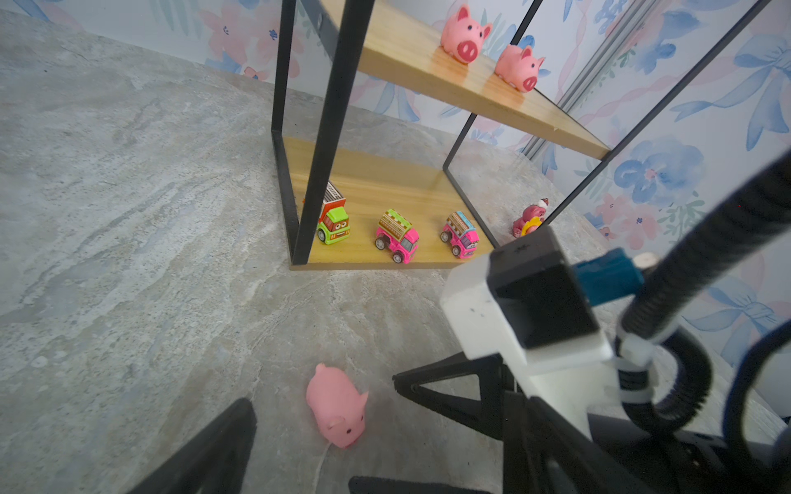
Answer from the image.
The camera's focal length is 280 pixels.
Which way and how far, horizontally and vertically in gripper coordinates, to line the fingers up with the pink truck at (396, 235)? right by 1.1 cm, down by 2.7 cm
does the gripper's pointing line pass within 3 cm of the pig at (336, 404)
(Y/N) N
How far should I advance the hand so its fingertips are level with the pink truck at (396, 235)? roughly 20.2 cm
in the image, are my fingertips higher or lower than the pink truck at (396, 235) lower
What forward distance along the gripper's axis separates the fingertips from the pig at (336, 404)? roughly 5.6 cm
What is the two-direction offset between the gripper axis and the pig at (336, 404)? left by 3.2 cm, down by 7.1 cm
